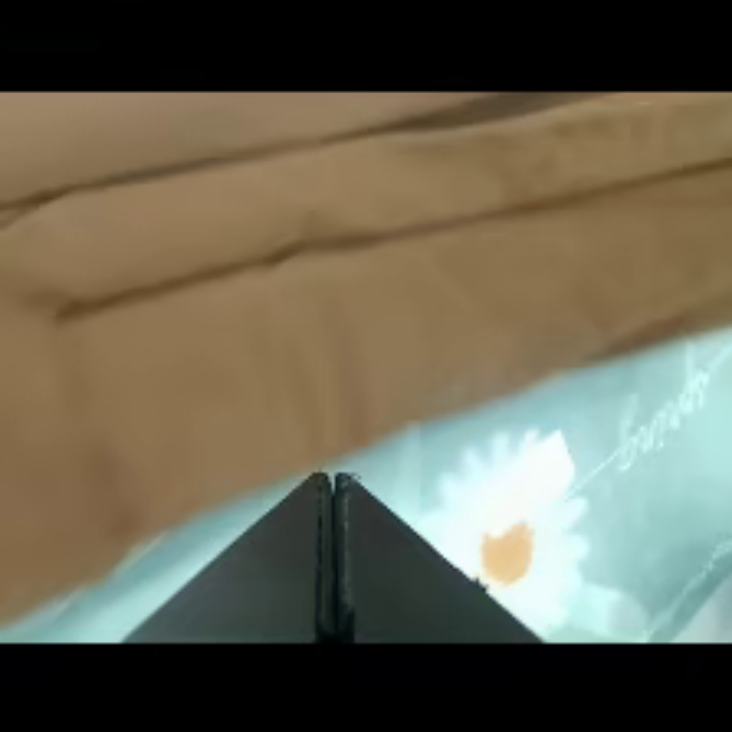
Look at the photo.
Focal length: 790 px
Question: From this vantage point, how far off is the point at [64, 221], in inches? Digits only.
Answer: 11

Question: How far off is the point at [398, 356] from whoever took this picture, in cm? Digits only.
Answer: 36

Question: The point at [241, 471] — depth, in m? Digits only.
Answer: 0.32

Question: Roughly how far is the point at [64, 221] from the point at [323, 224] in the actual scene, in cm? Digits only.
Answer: 11

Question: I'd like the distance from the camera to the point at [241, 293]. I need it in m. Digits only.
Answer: 0.32

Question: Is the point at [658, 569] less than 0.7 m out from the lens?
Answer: Yes

